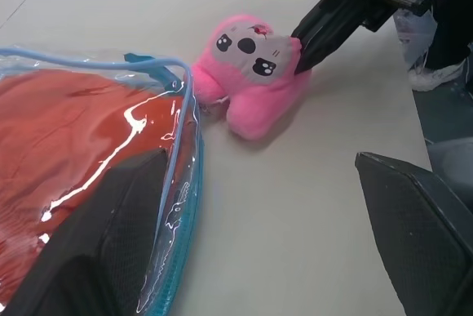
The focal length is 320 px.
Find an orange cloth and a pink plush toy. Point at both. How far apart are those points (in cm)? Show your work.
Orange cloth: at (57, 126), depth ≈ 22.7 cm
Pink plush toy: at (247, 64), depth ≈ 24.5 cm
Gap across the image ≈ 14.4 cm
Depth gap = 24.5 − 22.7 = 1.8 cm
Straight-line distance = √(gap across the image² + depth gap²) = √(14.4² + 1.8²) = 14.5 cm
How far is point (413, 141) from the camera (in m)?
0.254
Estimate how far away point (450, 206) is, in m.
0.067
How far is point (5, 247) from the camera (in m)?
0.185
